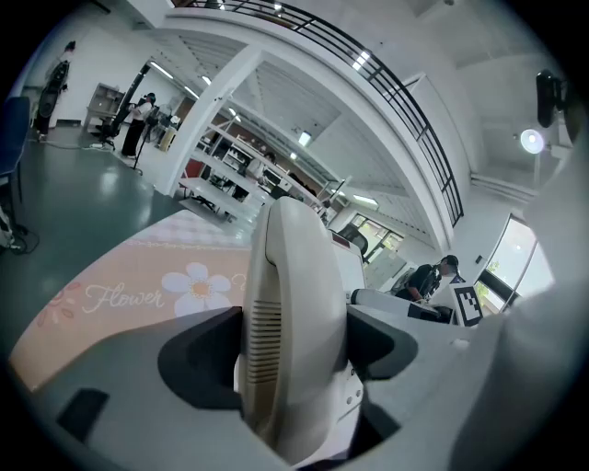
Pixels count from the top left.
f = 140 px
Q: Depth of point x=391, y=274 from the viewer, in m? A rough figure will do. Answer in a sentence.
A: The camera depth at point x=391, y=274 is 2.9 m.
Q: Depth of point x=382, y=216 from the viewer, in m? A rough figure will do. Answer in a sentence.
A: The camera depth at point x=382, y=216 is 4.5 m.
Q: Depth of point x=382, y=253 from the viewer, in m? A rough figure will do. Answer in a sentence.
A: The camera depth at point x=382, y=253 is 3.5 m.
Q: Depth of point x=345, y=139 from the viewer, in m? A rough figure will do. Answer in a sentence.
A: The camera depth at point x=345, y=139 is 2.3 m.
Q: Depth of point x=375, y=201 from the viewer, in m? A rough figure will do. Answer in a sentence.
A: The camera depth at point x=375, y=201 is 3.3 m.
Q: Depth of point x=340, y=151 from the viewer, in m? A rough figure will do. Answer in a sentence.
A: The camera depth at point x=340, y=151 is 2.9 m.
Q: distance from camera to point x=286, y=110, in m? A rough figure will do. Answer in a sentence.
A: In this image, the depth of point x=286, y=110 is roughly 2.6 m.
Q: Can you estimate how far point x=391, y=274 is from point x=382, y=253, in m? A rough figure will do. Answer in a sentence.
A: The distance separating point x=382, y=253 and point x=391, y=274 is roughly 0.7 m.
